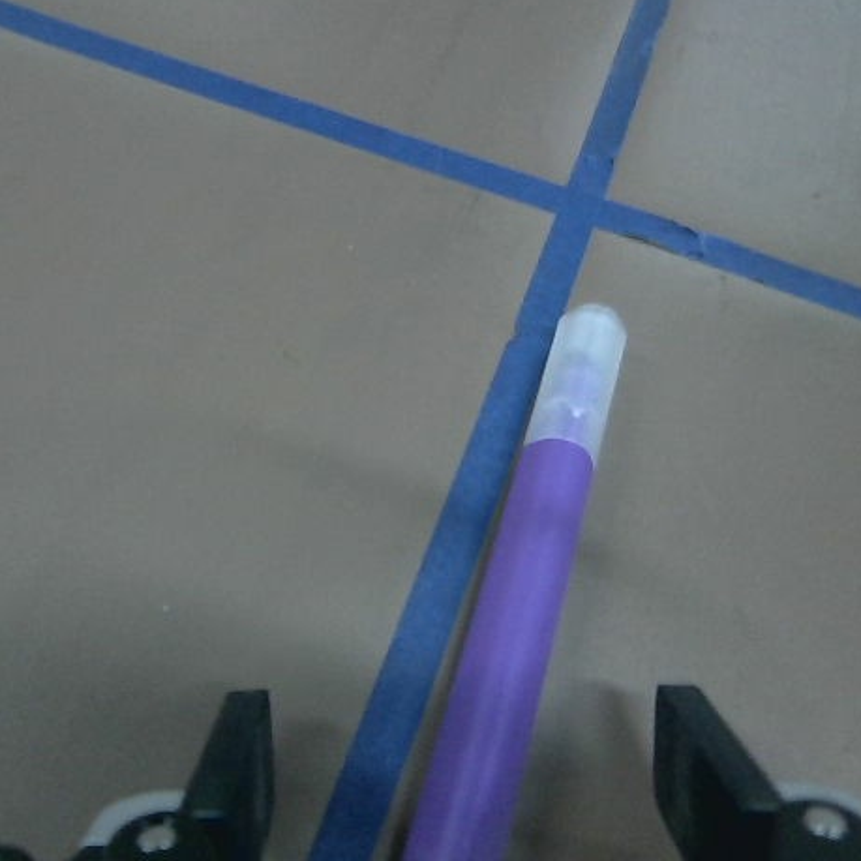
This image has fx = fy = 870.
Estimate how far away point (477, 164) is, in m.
0.233
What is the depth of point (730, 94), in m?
0.256
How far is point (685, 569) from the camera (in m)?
0.185
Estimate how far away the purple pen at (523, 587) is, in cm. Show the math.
True size ~ 1.5 cm
Edges: (485, 578), (561, 597)
Apparent size = sqrt((561 - 485)**2 + (597 - 578)**2) = 78 px
Depth = focal length * true size / apparent size = 870 * 1.5 / 78 = 16.7 cm
